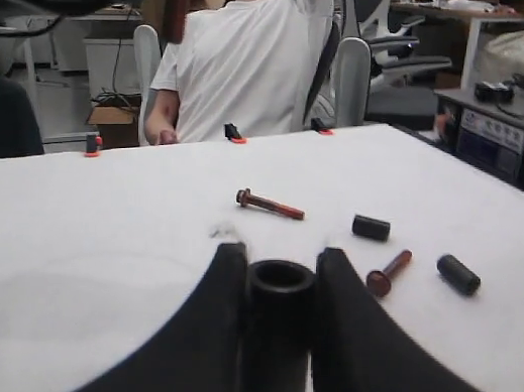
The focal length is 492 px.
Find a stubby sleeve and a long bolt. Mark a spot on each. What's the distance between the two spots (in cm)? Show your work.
Stubby sleeve: at (371, 227), depth ≈ 45.8 cm
Long bolt: at (269, 202), depth ≈ 50.0 cm
Gap in the image plane ≈ 9.6 cm
Depth gap = 50.0 - 45.8 = 4.2 cm
Distance = sqrt(gap in the image plane^2 + depth gap^2) = sqrt(9.6^2 + 4.2^2) = 10.5 cm
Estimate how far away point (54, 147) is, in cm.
254.2
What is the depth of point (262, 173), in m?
0.59
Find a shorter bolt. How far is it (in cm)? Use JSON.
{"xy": [389, 273], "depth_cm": 39.2}
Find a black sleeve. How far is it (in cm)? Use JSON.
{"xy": [278, 336], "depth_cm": 10.7}
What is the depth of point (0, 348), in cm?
30.9
